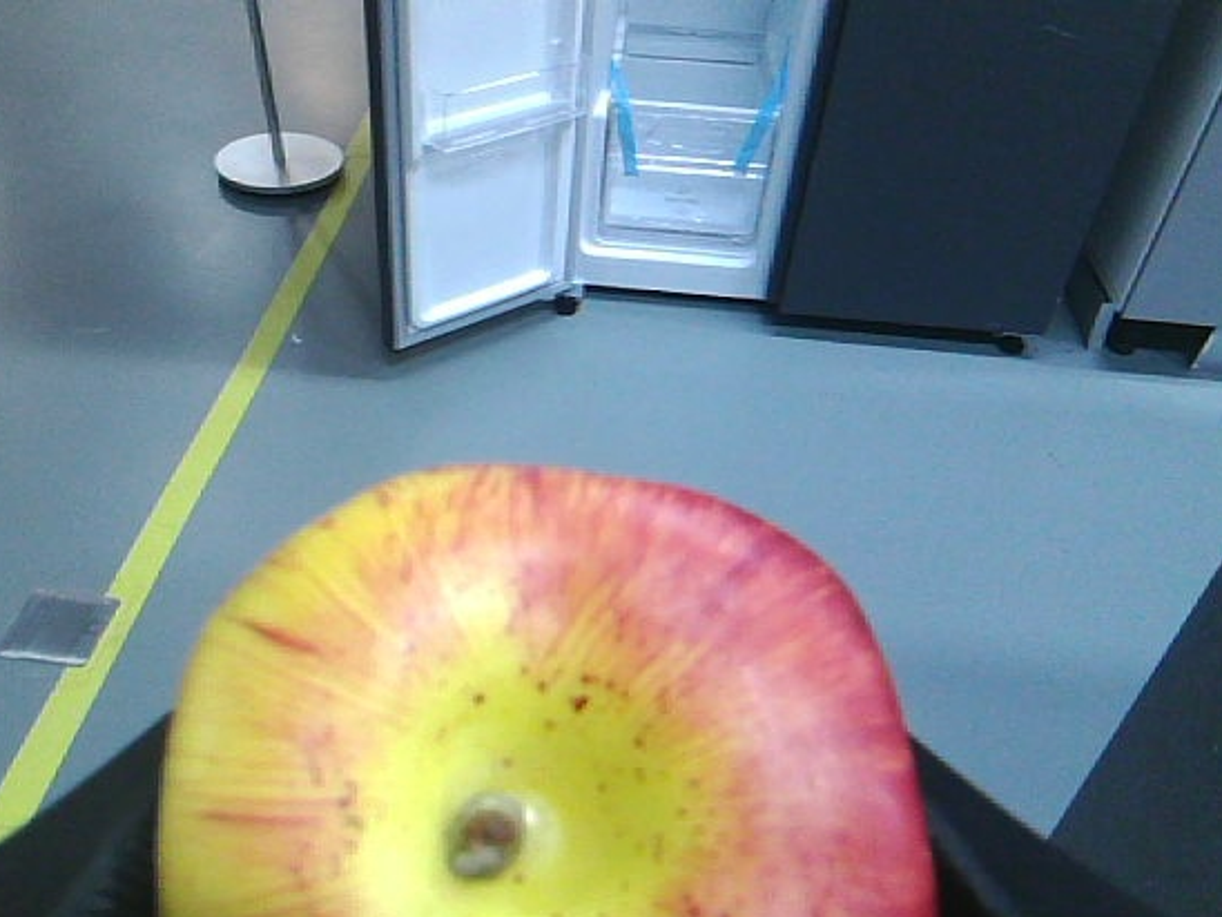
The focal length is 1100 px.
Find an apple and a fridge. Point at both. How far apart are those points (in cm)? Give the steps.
Apple: at (542, 768), depth ≈ 8.6 cm
Fridge: at (567, 146), depth ≈ 184.9 cm
Gap across the image ≈ 62.2 cm
Depth gap = 184.9 - 8.6 = 176.3 cm
Straight-line distance = sqrt(gap across the image^2 + depth gap^2) = sqrt(62.2^2 + 176.3^2) = 187.0 cm
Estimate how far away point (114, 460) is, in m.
1.727
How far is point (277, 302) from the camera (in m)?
2.095
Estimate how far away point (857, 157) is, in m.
1.847
